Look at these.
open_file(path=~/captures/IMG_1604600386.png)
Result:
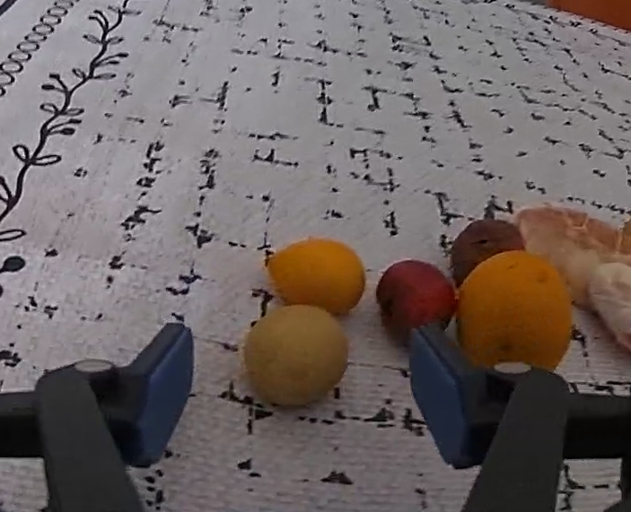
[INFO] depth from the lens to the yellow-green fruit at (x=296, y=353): 162 mm
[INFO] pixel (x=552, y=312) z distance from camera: 180 mm
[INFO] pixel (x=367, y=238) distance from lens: 231 mm
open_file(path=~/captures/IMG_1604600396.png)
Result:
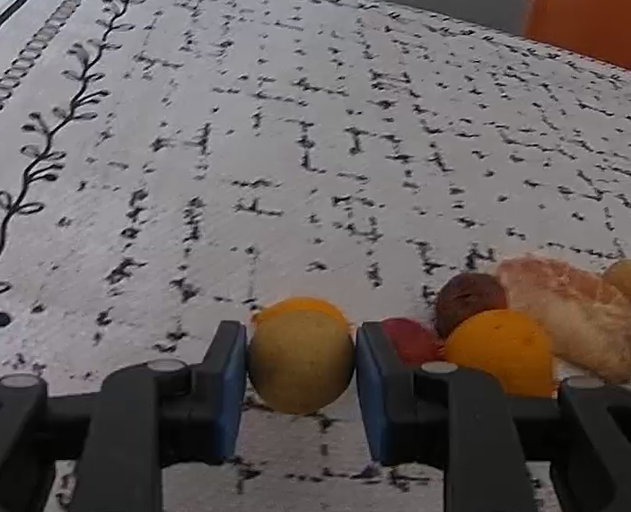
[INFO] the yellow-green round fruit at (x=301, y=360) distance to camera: 148 mm
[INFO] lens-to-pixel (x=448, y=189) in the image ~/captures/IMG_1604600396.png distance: 293 mm
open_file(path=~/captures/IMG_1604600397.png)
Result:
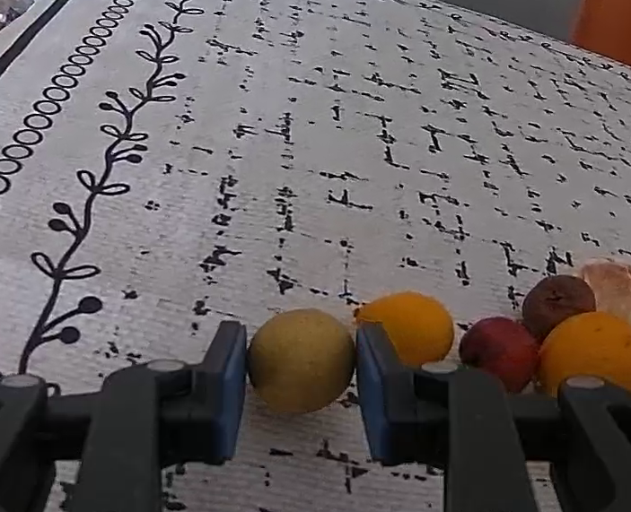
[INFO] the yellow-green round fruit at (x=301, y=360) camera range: 147 mm
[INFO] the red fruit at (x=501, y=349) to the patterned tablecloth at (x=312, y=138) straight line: 128 mm
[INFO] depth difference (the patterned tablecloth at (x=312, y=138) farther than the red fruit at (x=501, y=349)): 86 mm
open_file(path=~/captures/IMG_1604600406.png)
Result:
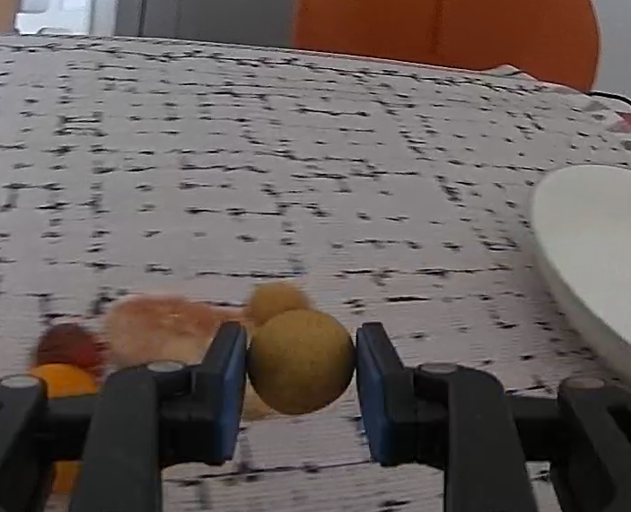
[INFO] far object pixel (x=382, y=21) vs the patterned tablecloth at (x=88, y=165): pixel (x=382, y=21)
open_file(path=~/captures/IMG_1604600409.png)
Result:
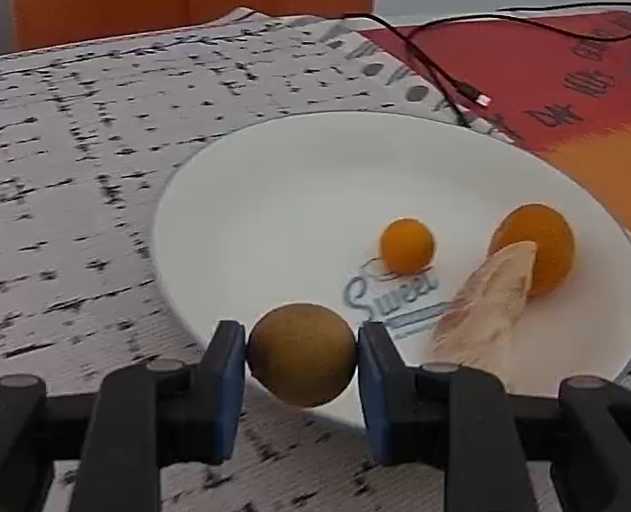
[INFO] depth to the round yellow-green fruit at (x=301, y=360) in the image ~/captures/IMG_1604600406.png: 146 mm
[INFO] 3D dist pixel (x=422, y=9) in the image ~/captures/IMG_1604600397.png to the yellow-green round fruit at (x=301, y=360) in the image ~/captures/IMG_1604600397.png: 378 mm
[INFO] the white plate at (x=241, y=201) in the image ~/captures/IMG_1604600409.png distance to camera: 299 mm
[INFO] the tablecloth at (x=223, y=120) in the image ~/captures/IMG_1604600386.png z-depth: 264 mm
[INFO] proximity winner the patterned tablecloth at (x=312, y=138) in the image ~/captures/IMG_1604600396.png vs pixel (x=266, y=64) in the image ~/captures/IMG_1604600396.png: the patterned tablecloth at (x=312, y=138) in the image ~/captures/IMG_1604600396.png
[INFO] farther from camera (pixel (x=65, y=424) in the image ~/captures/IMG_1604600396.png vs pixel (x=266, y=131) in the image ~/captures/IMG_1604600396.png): pixel (x=266, y=131) in the image ~/captures/IMG_1604600396.png
